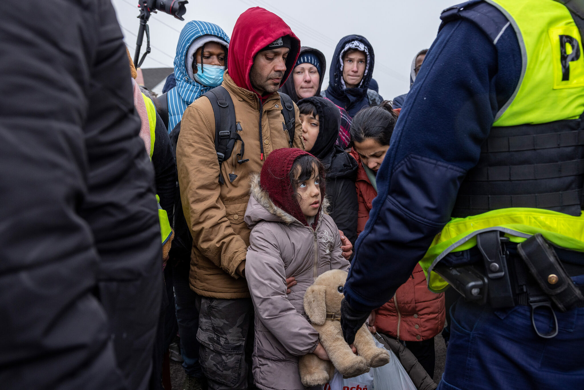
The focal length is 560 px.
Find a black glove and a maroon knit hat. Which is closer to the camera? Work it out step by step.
Black glove: at (351, 321), depth ≈ 134.4 cm
Maroon knit hat: at (283, 181), depth ≈ 171.9 cm
Comparison: 134.4 < 171.9
Closer: black glove
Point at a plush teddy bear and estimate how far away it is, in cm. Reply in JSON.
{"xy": [333, 335], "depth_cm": 161.5}
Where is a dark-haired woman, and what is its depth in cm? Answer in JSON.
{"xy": [413, 295], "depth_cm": 188.8}
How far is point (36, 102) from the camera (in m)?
0.726
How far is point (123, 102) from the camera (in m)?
0.841
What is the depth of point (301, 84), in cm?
265.7
